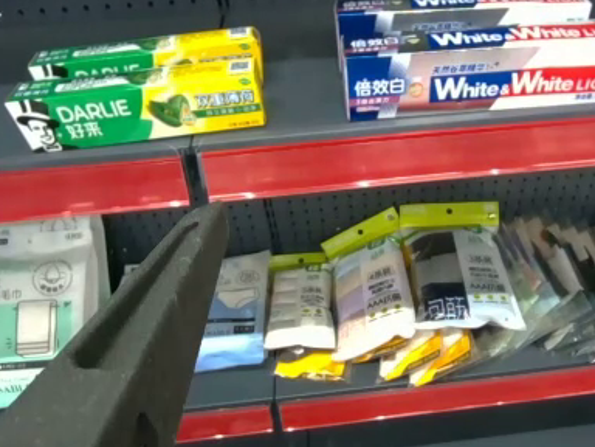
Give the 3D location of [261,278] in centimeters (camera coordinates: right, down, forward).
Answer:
(-5.2, 8.3, 77.5)

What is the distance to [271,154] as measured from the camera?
1.332 feet

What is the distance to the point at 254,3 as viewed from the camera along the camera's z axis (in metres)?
0.622

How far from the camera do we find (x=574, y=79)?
15.16 inches

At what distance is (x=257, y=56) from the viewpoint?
462 millimetres

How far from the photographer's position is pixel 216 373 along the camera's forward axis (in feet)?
2.396

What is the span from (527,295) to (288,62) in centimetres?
44.6

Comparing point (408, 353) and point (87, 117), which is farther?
point (408, 353)

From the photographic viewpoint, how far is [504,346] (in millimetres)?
630

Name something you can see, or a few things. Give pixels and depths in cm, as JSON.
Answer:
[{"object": "green boxes", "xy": [144, 107], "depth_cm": 41.4}]

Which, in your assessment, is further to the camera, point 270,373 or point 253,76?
point 270,373

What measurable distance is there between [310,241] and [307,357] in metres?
0.197

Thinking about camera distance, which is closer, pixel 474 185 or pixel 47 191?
pixel 47 191

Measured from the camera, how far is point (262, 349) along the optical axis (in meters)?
0.712

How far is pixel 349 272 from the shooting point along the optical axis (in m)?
0.748

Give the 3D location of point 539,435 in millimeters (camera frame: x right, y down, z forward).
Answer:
(467, 411, 919)

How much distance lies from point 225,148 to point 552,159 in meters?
0.263

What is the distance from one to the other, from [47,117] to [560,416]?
984mm
